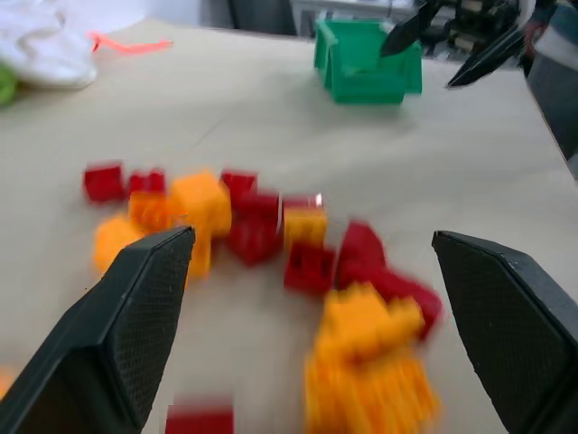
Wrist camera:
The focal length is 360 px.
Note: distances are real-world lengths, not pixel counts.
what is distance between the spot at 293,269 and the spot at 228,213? 0.060 meters
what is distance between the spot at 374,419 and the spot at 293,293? 0.097 meters
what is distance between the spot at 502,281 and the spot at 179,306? 0.073 meters
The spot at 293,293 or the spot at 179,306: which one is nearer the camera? the spot at 179,306
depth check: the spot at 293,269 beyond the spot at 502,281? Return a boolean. true
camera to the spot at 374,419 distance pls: 0.147 meters
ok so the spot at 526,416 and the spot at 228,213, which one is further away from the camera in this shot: the spot at 228,213
